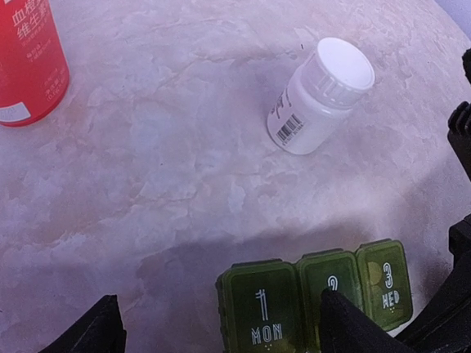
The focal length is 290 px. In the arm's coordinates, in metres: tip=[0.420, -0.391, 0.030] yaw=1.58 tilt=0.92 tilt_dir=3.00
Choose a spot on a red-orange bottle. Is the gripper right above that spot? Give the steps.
Red-orange bottle: at (9, 58)
Going straight down, the gripper lands at: (220, 309)
Offset right in the picture: about -0.089 m
Offset up in the picture: about 0.085 m
Picture right, in the arm's axes = (cos(yaw), sin(yaw)) = (cos(1.58), sin(1.58)) = (-0.009, 1.000)
Picture up, in the arm's axes = (-sin(yaw), cos(yaw)) = (-1.000, -0.009)
Move = offset right * picture right + offset up * picture up = -0.089 * (-0.009, 1.000) + 0.085 * (-1.000, -0.009) = (-0.084, -0.090) m
New position = tip + move = (0.420, -0.391) + (-0.084, -0.090) = (0.336, -0.481) m
Distance to move = sqrt((-0.084)^2 + (-0.090)^2) = 0.123 m
Lined up (within 0.02 m)? 0.123 >= 0.02, so no
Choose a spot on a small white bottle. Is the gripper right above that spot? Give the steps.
Small white bottle: at (322, 93)
Going straight down, the gripper lands at: (220, 309)
Offset right in the picture: about 0.038 m
Offset up in the picture: about 0.079 m
Picture right, in the arm's axes = (cos(yaw), sin(yaw)) = (cos(1.58), sin(1.58)) = (-0.009, 1.000)
Picture up, in the arm's axes = (-sin(yaw), cos(yaw)) = (-1.000, -0.009)
Move = offset right * picture right + offset up * picture up = 0.038 * (-0.009, 1.000) + 0.079 * (-1.000, -0.009) = (-0.079, 0.037) m
New position = tip + move = (0.420, -0.391) + (-0.079, 0.037) = (0.341, -0.354) m
Distance to move = sqrt((-0.079)^2 + 0.037^2) = 0.087 m
Lined up (within 0.02 m)? 0.087 >= 0.02, so no
